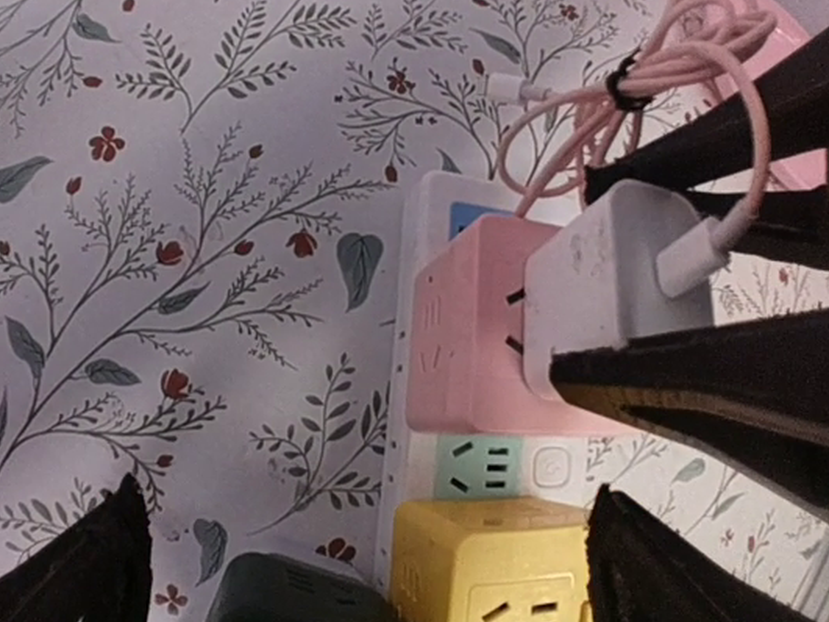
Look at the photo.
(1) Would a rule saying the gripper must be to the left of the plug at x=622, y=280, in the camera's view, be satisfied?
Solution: yes
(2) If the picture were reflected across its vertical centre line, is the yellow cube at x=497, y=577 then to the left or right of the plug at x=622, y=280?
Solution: right
